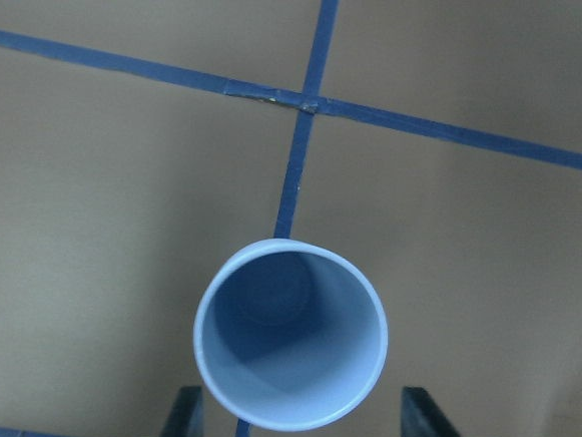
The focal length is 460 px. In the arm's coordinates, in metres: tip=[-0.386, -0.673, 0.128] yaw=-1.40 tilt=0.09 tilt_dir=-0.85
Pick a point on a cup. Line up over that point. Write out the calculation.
Cup: pixel (292, 331)
Where the gripper would land: (270, 319)
Gap right in the picture: about 0.012 m
Gap up in the picture: about -0.005 m
Picture right, in the arm's axes = (cos(yaw), sin(yaw)) = (cos(-1.40), sin(-1.40)) = (0.170, -0.985)
Picture up, in the arm's axes = (-sin(yaw), cos(yaw)) = (0.985, 0.170)
Move = gap right * picture right + gap up * picture up = 0.012 * (0.170, -0.985) + (-0.005) * (0.985, 0.170) = (-0.003, -0.013) m
New position = tip + move = (-0.386, -0.673) + (-0.003, -0.013) = (-0.389, -0.686) m
Distance to move = sqrt((-0.003)^2 + (-0.013)^2) = 0.013 m
Lined up before moving (within 0.02 m)? 0.013 < 0.02, so yes
